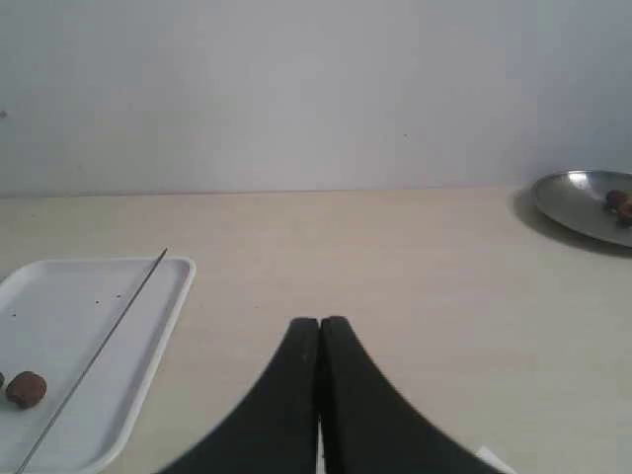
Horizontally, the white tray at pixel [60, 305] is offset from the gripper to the left.
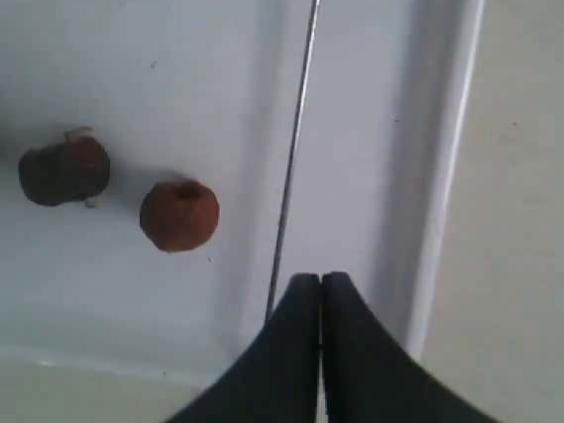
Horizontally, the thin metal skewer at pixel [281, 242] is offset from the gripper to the left.
